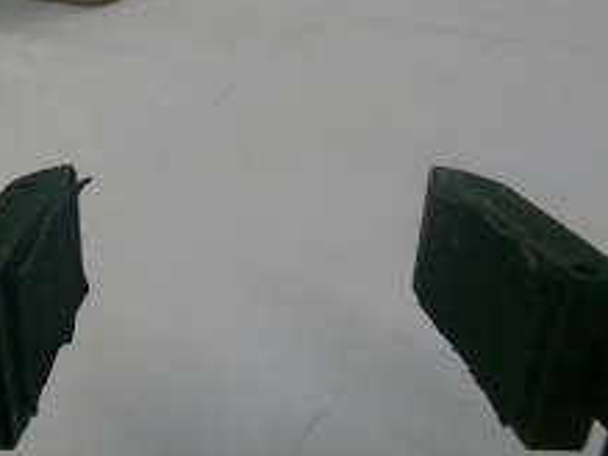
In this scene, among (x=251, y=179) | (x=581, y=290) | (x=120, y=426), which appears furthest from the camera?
(x=251, y=179)

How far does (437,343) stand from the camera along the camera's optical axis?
0.555ft

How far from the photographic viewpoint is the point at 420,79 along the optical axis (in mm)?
280

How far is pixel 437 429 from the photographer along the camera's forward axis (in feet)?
0.493

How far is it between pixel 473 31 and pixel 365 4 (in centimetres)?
6.6

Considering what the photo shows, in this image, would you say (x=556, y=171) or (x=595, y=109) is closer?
(x=556, y=171)

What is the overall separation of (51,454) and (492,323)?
0.349ft

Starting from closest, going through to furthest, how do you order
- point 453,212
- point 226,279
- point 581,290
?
1. point 581,290
2. point 453,212
3. point 226,279

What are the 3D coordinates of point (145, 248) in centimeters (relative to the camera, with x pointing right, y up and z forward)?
(-5.2, -0.7, 19.2)

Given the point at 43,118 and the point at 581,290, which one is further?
the point at 43,118

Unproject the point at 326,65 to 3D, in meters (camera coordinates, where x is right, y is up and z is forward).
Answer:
(0.010, 0.078, 0.291)

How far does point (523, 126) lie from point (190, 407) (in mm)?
173

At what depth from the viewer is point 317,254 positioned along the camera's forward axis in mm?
193

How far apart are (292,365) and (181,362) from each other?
29 millimetres

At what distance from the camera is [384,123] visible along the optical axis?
252 millimetres

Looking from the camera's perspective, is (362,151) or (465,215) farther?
(362,151)

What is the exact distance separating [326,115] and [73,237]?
179mm

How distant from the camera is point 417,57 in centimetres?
29.6

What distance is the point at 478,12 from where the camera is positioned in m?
0.338

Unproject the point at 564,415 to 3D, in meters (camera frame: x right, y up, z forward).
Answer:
(0.032, -0.023, 0.083)

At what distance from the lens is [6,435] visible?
71 millimetres

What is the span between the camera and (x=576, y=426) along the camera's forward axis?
0.084 m
